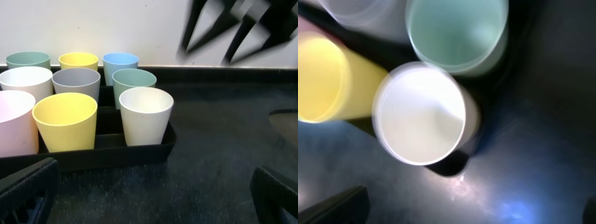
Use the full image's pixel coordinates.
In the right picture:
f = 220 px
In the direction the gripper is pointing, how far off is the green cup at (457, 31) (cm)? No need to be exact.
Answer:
I'd say 17 centimeters.
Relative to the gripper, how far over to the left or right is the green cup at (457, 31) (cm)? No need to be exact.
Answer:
2 centimeters left, roughly.
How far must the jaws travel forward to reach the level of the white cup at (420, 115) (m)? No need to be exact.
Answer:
Looks like 0.12 meters.
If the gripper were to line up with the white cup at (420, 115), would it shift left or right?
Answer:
The answer is left.
